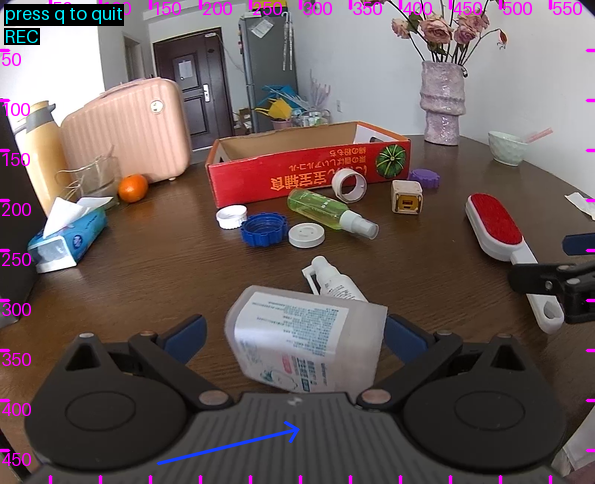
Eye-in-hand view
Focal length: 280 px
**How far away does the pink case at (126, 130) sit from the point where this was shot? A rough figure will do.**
Relative to the camera, the pink case at (126, 130) sits at a depth of 48 cm.

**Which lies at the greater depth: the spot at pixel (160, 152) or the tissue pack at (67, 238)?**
Comparing the spot at pixel (160, 152) with the tissue pack at (67, 238), the object at greater depth is the spot at pixel (160, 152).

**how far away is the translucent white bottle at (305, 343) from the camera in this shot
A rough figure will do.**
The estimated depth of the translucent white bottle at (305, 343) from the camera is 12 cm.

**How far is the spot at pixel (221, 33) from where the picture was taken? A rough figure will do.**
The camera sees the spot at pixel (221, 33) at a depth of 343 cm.

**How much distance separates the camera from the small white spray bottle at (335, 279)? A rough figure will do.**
From the viewpoint of this photo, the small white spray bottle at (335, 279) is 22 cm away.

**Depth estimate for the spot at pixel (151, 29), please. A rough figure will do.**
Looking through the camera, the spot at pixel (151, 29) is about 303 cm away.

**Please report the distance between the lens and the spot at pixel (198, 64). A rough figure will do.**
Relative to the camera, the spot at pixel (198, 64) sits at a depth of 366 cm.

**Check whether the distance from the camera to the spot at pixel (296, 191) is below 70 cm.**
yes

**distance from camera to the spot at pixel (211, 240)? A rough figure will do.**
Along the camera's viewing axis, the spot at pixel (211, 240) is 34 cm out.

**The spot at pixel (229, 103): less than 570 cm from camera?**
yes

